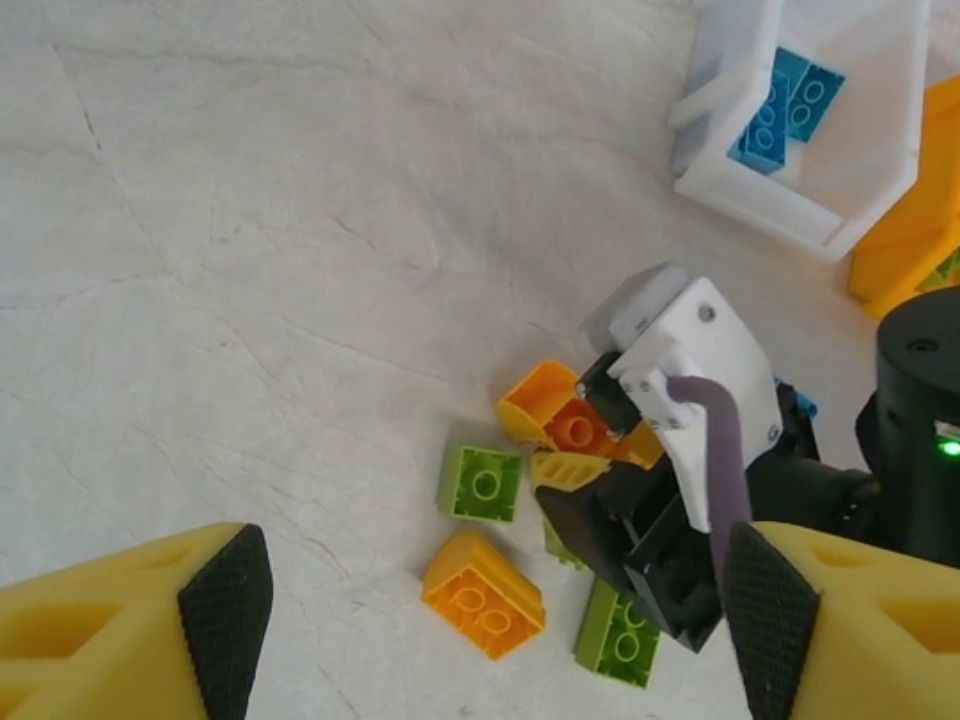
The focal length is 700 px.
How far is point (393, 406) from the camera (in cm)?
33.0
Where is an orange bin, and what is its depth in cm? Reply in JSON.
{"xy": [928, 224], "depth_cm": 40.8}
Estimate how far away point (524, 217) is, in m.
0.375
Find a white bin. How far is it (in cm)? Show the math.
Pixel: (769, 197)
Edges: (698, 23), (919, 125)
Size in pixels = sqrt((919 - 698)**2 + (125 - 23)**2) = 243 px
Physical size ~ 14.3 cm
Distance from the camera = focal length * physical size / size in pixels = 700 * 14.3 / 243 = 41.2 cm
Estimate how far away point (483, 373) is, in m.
0.350
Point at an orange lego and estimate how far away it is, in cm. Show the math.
Pixel: (483, 593)
Edges: (436, 555), (529, 637)
Size in pixels = sqrt((529 - 436)**2 + (637 - 555)**2) = 124 px
Physical size ~ 5.4 cm
Distance from the camera = focal length * physical size / size in pixels = 700 * 5.4 / 124 = 30.5 cm
